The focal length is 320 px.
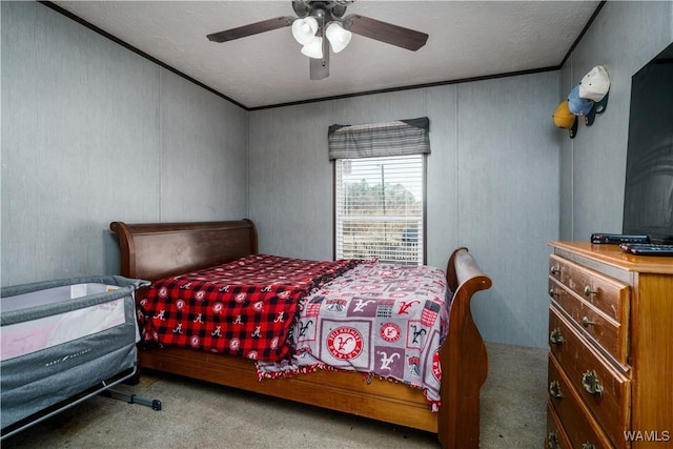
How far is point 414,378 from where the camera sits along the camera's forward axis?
1.61 meters

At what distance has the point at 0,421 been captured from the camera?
1.29 meters

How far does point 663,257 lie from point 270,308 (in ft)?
5.74

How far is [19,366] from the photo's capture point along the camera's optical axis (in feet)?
4.44

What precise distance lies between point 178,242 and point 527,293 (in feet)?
10.7

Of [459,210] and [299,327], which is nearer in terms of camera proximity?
[299,327]

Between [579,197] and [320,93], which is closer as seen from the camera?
[579,197]

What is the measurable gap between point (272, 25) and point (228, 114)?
7.10 feet

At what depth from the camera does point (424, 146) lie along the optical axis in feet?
10.7

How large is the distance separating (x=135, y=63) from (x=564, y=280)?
10.9 feet

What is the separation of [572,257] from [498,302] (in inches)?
85.7

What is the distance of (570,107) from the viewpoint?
7.52ft

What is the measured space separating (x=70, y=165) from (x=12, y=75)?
58cm

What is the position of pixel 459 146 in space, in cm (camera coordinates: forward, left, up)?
(323, -125, 79)

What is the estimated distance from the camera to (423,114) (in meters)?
3.34

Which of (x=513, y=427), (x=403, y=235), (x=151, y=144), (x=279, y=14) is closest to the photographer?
(x=513, y=427)

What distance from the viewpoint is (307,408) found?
6.59 feet

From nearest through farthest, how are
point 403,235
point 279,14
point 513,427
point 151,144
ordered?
point 513,427 < point 279,14 < point 151,144 < point 403,235

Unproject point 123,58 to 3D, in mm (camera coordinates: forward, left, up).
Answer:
(2559, 1716, 1339)

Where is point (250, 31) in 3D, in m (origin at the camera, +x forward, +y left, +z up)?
(1.85, 0.50, 1.13)

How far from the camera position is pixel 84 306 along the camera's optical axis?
161cm

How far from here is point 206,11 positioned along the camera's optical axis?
2.15m

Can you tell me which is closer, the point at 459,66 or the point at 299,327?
the point at 299,327
